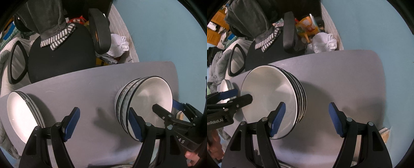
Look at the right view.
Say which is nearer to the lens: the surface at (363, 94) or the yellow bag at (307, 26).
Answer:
Of the surface at (363, 94) and the yellow bag at (307, 26), the shallower in depth is the surface at (363, 94).
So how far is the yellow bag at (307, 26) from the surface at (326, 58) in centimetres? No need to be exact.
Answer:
As the crow flies, the yellow bag at (307, 26) to the surface at (326, 58) is 58 cm.
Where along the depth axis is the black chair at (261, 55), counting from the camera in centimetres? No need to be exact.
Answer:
The camera's distance to the black chair at (261, 55) comes out to 47 cm.
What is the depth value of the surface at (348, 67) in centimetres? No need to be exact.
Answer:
From the viewpoint of this photo, the surface at (348, 67) is 17 cm away.
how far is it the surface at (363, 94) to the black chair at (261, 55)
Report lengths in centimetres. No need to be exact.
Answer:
The surface at (363, 94) and the black chair at (261, 55) sit about 61 cm from each other.
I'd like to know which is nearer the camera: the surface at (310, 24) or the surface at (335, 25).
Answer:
For the surface at (310, 24) versus the surface at (335, 25), closer to the camera is the surface at (335, 25).
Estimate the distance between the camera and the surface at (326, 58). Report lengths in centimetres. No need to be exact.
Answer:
Looking through the camera, the surface at (326, 58) is about 18 cm away.
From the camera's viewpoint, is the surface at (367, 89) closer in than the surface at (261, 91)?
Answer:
No.
